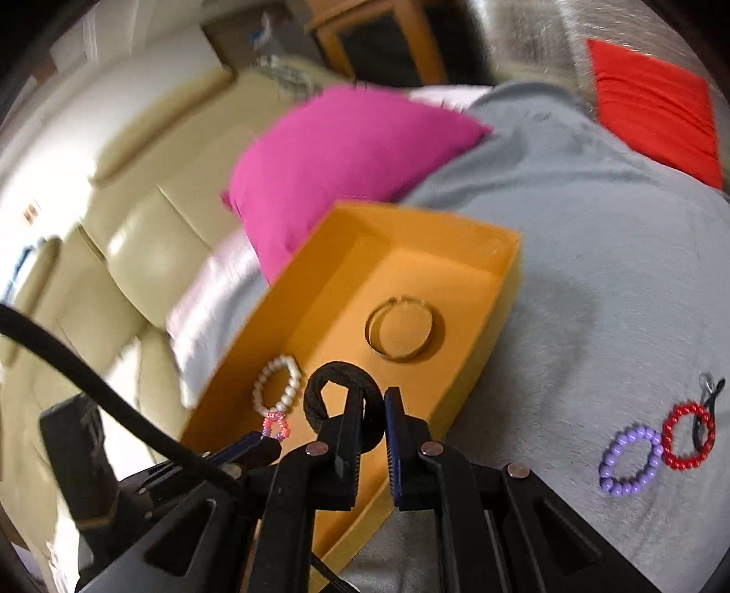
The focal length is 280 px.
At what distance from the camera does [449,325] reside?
225 millimetres

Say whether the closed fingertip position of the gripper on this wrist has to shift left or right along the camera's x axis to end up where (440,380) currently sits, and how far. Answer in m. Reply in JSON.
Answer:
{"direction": "right", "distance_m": 0.052}

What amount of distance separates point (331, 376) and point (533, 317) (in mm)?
180

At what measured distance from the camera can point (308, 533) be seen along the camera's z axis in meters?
0.051

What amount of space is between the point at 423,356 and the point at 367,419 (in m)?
0.111

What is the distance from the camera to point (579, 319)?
0.631 ft

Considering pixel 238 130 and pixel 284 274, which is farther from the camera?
pixel 238 130

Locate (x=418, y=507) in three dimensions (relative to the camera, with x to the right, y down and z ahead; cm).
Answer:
(1.4, 5.3, 6.7)

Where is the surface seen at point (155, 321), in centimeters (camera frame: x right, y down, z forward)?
(-49.4, 0.1, 51.0)

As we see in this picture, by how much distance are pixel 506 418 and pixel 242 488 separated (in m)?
0.178

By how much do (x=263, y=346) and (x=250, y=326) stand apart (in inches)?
1.11

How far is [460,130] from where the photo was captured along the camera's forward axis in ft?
1.046

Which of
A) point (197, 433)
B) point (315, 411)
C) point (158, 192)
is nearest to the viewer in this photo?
point (315, 411)

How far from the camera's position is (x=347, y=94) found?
0.360m

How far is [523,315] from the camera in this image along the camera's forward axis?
0.707 ft

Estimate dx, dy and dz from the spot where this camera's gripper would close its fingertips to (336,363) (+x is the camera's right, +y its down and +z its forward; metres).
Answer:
(-0.017, -0.016, 0.005)

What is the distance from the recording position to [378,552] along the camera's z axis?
0.509 ft

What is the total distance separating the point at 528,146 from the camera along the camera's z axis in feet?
1.120

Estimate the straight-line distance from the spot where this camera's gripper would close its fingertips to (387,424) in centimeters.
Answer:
3.1

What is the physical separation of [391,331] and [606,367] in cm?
18.9

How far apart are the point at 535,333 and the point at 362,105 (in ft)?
1.280

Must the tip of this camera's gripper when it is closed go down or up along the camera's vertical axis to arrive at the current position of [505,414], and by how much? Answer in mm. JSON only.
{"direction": "down", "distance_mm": 31}

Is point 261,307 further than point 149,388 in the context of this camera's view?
No

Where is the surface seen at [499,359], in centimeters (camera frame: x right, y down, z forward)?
(10.2, 3.0, 20.3)

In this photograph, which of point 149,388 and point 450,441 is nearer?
point 450,441

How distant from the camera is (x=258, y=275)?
391 millimetres

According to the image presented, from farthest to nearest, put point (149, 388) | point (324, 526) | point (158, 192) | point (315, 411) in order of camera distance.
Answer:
point (158, 192) > point (149, 388) > point (324, 526) > point (315, 411)
